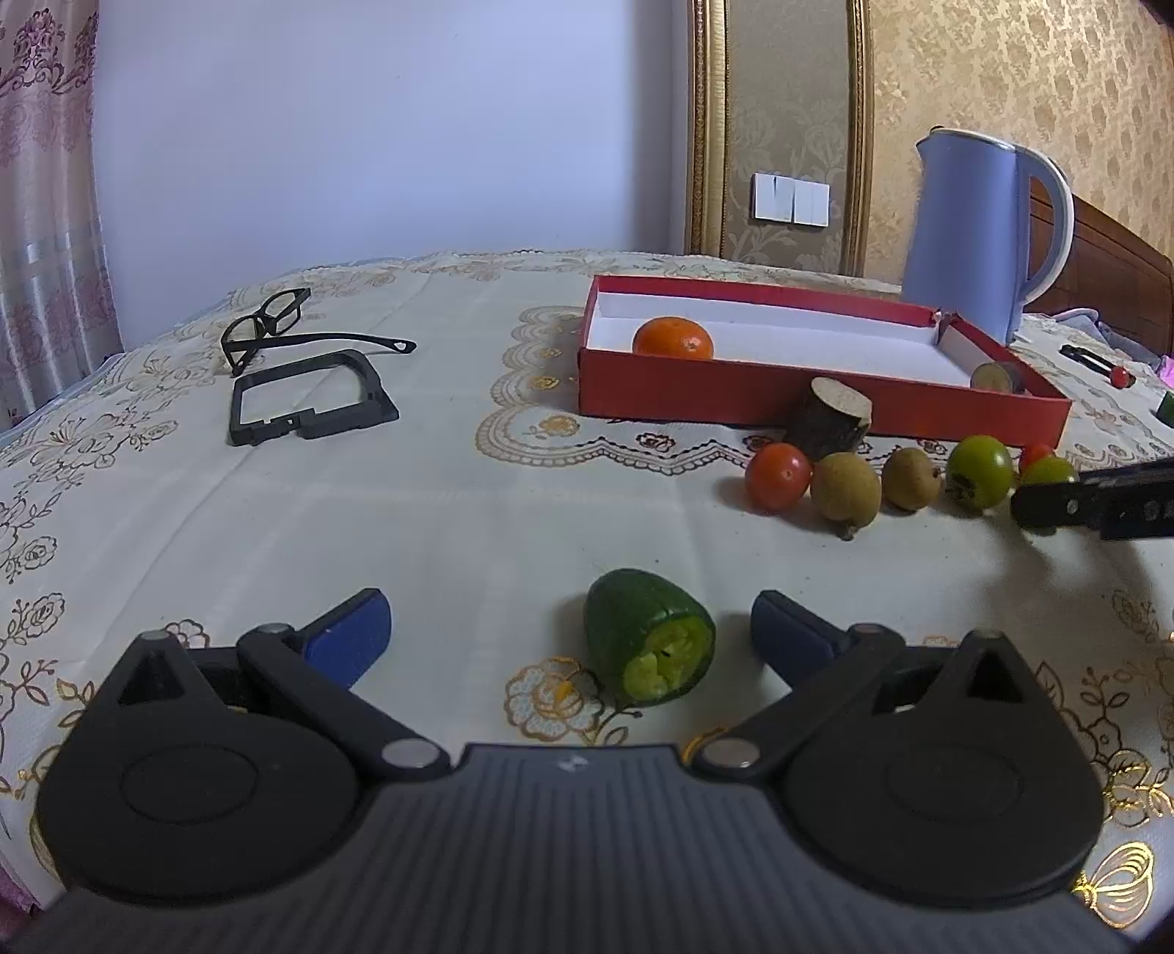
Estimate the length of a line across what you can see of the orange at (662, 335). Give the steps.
Real size ≈ 4.1 cm
Edge pixels: (636, 333), (711, 339)
Size in the image = √((711 - 636)² + (339 - 333)²) = 75 px
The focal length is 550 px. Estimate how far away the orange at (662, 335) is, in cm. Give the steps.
Distance from the camera = focal length × real size / size in the image = 550 × 4.1 / 75 = 30.1 cm
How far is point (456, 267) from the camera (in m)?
0.598
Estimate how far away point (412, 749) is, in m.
0.061
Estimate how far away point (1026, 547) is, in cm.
17.0
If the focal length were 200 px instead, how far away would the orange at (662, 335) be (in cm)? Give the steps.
Distance from the camera = focal length × real size / size in the image = 200 × 4.1 / 75 = 10.9 cm
